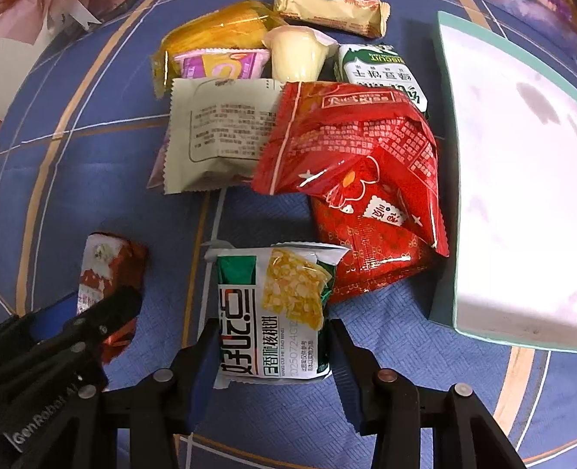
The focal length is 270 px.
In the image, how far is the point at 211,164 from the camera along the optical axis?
0.359 feet

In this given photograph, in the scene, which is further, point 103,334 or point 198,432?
point 198,432

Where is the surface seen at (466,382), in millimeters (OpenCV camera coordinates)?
(104, 81, 109)

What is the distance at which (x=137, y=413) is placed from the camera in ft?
0.166

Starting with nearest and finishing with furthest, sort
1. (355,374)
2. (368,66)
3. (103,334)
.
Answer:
1. (355,374)
2. (103,334)
3. (368,66)

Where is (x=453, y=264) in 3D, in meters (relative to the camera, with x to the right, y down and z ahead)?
(0.072, 0.012, 0.100)

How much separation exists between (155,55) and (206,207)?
130mm

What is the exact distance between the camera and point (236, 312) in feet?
0.345

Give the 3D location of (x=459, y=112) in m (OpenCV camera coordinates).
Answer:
(0.115, -0.083, 0.138)

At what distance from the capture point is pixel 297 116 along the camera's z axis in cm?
9.5

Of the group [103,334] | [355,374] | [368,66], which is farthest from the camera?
[368,66]

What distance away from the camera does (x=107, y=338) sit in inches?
3.93

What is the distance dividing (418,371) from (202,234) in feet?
0.471

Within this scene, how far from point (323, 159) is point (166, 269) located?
115mm

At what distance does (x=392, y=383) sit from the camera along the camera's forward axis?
0.223 feet

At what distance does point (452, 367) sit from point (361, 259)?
8.4cm

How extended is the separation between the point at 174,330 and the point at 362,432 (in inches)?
4.73

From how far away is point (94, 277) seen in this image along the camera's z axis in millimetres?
127

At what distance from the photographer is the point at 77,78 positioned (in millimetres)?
222

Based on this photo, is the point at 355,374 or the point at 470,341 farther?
the point at 470,341

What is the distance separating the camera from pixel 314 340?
10.1 centimetres

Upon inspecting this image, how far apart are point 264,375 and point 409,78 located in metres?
0.166
